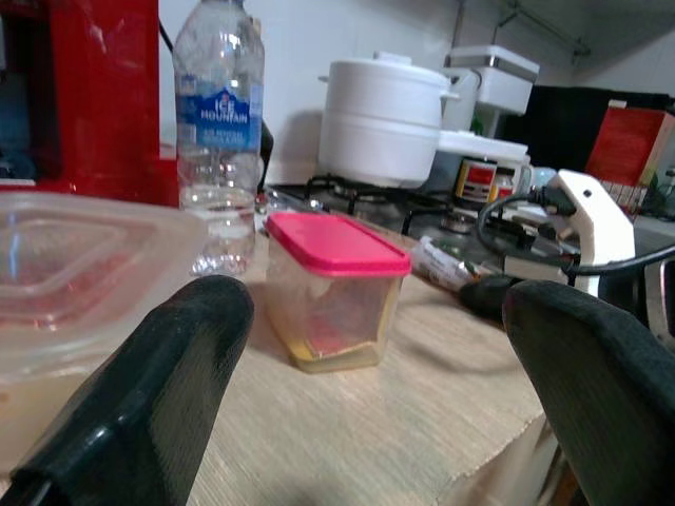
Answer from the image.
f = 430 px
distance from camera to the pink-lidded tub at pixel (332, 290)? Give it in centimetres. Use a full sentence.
From the viewpoint of this photo, the pink-lidded tub at pixel (332, 290) is 21.5 centimeters away.
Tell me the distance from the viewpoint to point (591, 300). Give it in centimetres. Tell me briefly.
The depth at point (591, 300) is 8.0 centimeters.
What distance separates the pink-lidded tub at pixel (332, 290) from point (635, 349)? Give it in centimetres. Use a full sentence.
The 3D distance between the pink-lidded tub at pixel (332, 290) and point (635, 349) comes to 15.8 centimeters.
